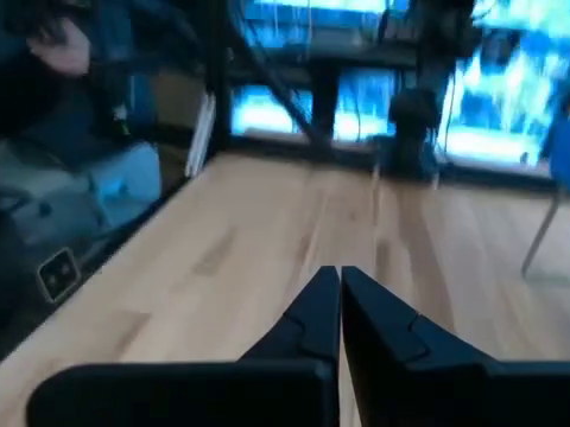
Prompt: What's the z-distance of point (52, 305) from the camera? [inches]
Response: 15.5 inches.

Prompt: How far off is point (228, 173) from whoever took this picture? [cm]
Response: 69.0 centimeters.

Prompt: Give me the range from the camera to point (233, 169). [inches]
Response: 28.0 inches.

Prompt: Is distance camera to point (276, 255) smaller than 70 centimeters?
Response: Yes.

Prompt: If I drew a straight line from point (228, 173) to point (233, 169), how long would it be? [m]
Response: 0.024 meters.

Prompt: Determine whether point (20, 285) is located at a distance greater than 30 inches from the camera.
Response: No.

